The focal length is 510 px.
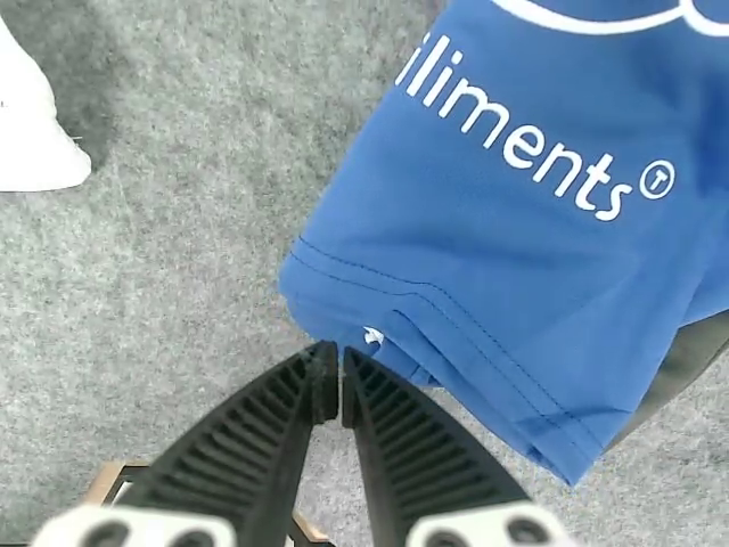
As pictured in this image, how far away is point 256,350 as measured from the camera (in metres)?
0.252

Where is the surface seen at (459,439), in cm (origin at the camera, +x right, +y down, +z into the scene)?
(1.6, 3.1, 9.7)

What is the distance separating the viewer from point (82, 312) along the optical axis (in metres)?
0.241

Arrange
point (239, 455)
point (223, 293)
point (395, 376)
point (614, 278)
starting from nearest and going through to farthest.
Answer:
point (239, 455), point (395, 376), point (614, 278), point (223, 293)

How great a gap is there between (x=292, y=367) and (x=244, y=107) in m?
0.139

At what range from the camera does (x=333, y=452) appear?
27.2 centimetres

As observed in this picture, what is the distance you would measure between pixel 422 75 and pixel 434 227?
0.048 m

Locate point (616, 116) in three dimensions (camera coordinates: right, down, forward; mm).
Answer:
(74, -48, 159)

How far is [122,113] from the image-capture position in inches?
8.52

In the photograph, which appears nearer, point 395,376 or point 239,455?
point 239,455

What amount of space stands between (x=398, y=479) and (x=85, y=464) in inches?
9.55

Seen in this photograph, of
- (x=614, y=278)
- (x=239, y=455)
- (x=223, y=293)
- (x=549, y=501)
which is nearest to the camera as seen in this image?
(x=239, y=455)

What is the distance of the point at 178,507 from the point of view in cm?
7.9

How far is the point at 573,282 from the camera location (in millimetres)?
177

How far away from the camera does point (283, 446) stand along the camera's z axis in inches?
3.78

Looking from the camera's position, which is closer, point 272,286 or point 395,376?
point 395,376

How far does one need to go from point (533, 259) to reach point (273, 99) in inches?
4.98

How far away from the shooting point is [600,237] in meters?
0.172

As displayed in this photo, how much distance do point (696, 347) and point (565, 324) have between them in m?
0.054

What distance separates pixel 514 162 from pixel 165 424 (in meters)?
0.211

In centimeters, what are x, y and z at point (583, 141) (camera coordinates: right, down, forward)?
(6.6, -4.2, 16.3)

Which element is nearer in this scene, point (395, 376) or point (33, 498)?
point (395, 376)

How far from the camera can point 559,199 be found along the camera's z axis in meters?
0.169
